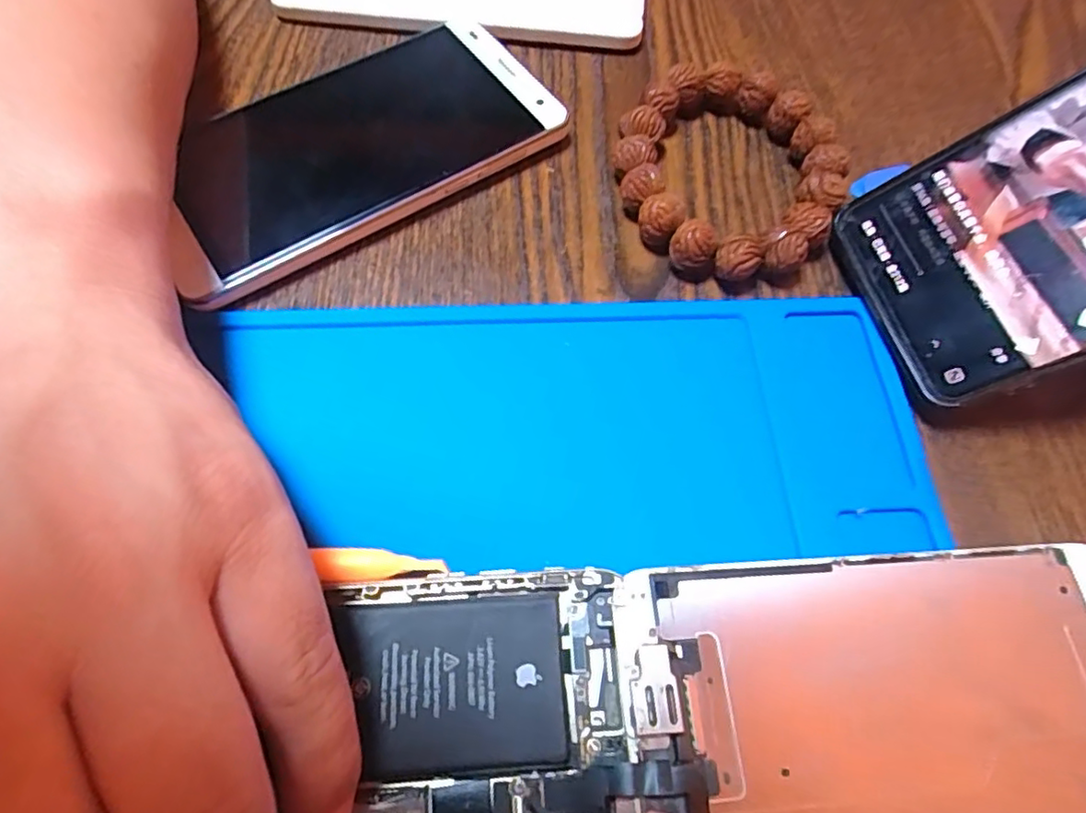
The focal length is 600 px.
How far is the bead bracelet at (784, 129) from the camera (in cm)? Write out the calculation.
Edges: (613, 172), (849, 172)
Physical span across the view ≈ 8.1 cm
Span in pixels = 849 - 613 = 236 px
Depth = focal length * physical span / span in pixels = 600 * 8.1 / 236 = 20.6 cm
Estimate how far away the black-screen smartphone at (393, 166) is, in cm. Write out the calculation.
Edges: (174, 281), (554, 95)
Physical span across the view ≈ 14.8 cm
Span in pixels = sqrt((554 - 174)^2 + (281 - 95)^2) = 423 px
Depth = focal length * physical span / span in pixels = 600 * 14.8 / 423 = 21.0 cm
